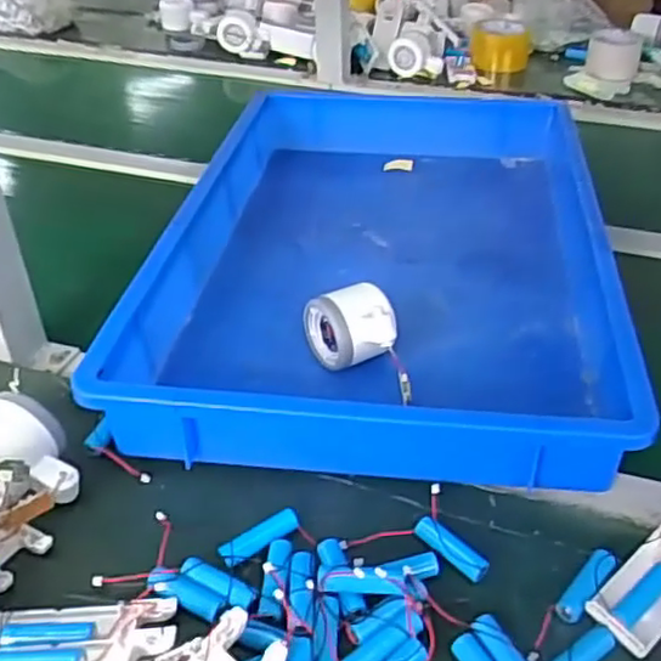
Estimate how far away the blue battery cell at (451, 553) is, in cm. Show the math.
Opposite edges: (417, 521), (485, 576)
Physical span ≈ 5.4 cm
Span in the image = √((485 - 417)² + (576 - 521)²) = 87 px
Focal length ≈ 770 px
Depth = focal length · physical span / span in the image = 770 · 5.4 / 87 = 47.8 cm
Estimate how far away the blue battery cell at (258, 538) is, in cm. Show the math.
Opposite edges: (222, 560), (297, 515)
Physical span ≈ 5.4 cm
Span in the image = √((297 - 222)² + (560 - 515)²) = 87 px
Depth = focal length · physical span / span in the image = 770 · 5.4 / 87 = 47.8 cm
